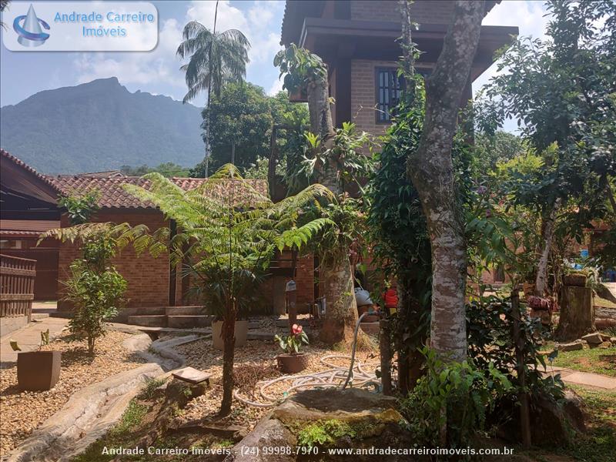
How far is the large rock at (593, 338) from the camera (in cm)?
823.4
